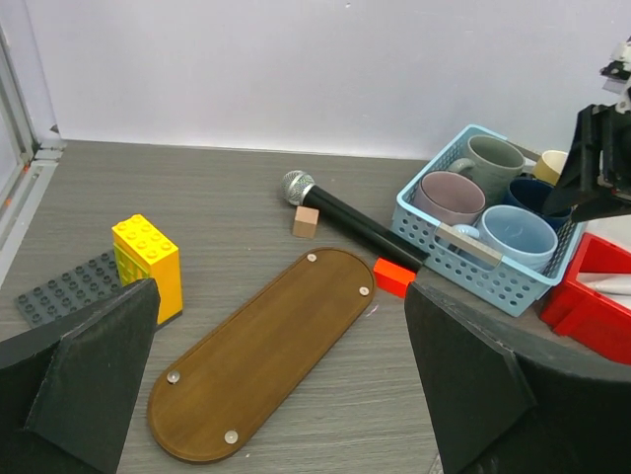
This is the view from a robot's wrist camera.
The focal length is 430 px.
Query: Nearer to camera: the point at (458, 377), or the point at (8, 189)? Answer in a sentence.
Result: The closer one is the point at (458, 377).
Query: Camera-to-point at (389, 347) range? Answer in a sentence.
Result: It's about 48.8 cm away.
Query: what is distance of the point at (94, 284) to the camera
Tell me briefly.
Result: About 46.3 cm.
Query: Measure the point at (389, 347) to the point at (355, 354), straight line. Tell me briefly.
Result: Just about 4.3 cm.
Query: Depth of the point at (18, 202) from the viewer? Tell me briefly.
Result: 55.3 cm.
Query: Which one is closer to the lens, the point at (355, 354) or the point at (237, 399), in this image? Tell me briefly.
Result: Looks like the point at (237, 399).
